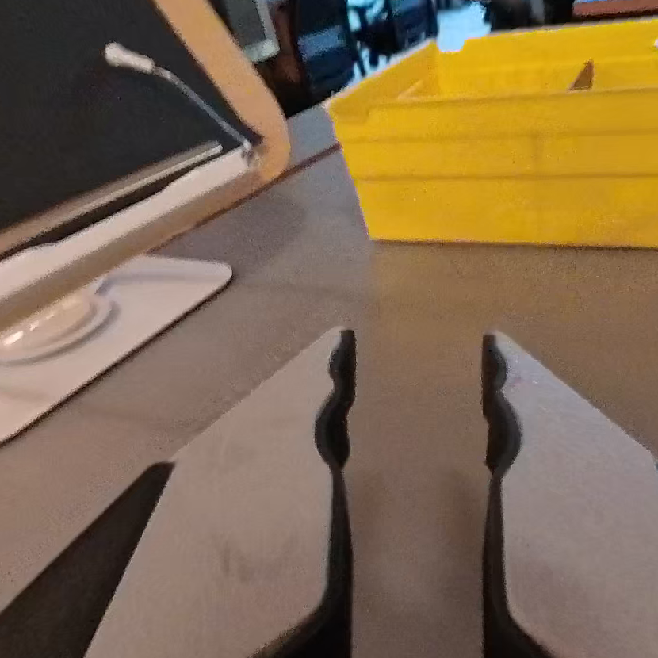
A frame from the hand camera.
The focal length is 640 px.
**Which has the larger depth value, the spot at pixel (285, 197) or the spot at pixel (365, 322)?**
The spot at pixel (285, 197)

**Is it the case that the spot at pixel (99, 475) is closer to the camera than the spot at pixel (582, 197)?**
Yes

**From where this photo was taken, how far away is the spot at pixel (562, 605)? A rough figure will do.**
7 centimetres

